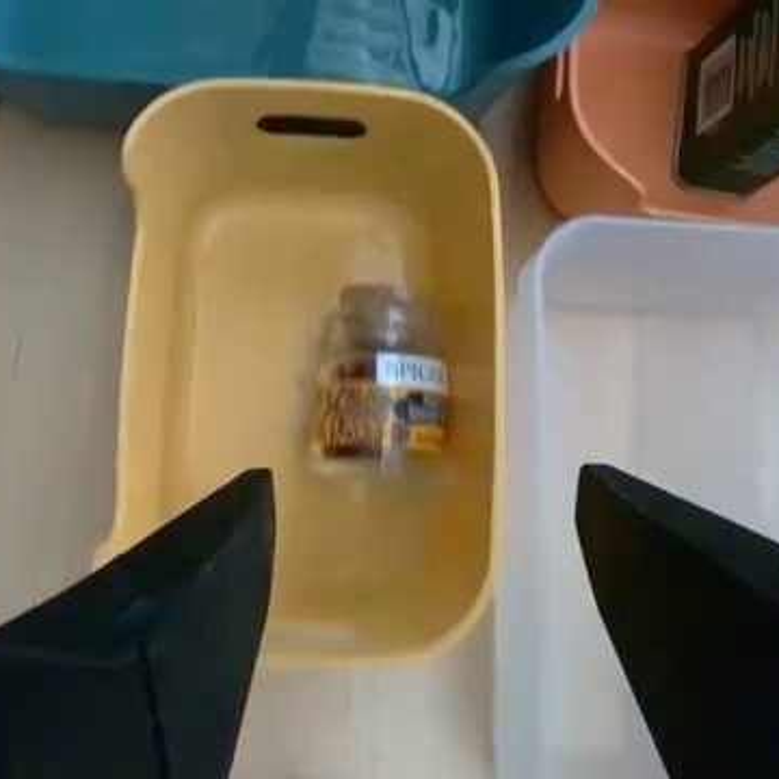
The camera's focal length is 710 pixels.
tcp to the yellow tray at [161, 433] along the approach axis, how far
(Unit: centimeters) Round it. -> 11
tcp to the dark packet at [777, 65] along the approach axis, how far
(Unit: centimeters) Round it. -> 14
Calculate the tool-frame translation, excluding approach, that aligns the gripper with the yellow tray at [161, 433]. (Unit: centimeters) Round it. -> 7 to the left and 4 down
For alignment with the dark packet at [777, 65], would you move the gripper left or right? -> right
